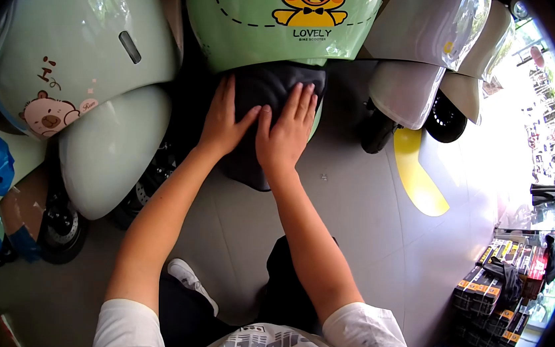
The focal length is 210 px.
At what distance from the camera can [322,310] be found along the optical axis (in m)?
0.285

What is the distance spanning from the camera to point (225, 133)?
35.9 centimetres

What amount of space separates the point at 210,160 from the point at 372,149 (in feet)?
2.034

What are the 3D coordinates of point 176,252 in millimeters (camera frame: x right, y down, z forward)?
(-398, 308, 693)

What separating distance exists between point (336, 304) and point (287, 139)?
293 millimetres

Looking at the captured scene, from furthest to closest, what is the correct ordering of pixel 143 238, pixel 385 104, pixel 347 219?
1. pixel 347 219
2. pixel 385 104
3. pixel 143 238

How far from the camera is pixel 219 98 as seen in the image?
37.7 cm

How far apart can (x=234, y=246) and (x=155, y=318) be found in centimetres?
55.4

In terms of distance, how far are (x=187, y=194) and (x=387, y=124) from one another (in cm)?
62.2

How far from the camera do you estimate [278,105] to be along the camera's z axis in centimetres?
36.0

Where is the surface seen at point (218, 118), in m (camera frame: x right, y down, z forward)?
(-0.109, -0.103, 0.362)

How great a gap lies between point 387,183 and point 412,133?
1.470 ft

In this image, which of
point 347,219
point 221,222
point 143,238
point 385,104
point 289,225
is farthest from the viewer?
point 347,219

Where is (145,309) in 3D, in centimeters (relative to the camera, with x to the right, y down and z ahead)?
(-17.6, 18.1, 18.6)

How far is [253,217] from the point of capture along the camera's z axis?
2.503 ft

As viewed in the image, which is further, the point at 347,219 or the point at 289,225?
the point at 347,219

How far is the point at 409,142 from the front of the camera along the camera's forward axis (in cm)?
107.7

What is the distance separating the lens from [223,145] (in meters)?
0.362

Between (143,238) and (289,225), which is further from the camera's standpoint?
(289,225)

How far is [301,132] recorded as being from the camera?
0.378 m

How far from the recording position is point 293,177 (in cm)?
37.2

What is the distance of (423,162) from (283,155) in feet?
3.334
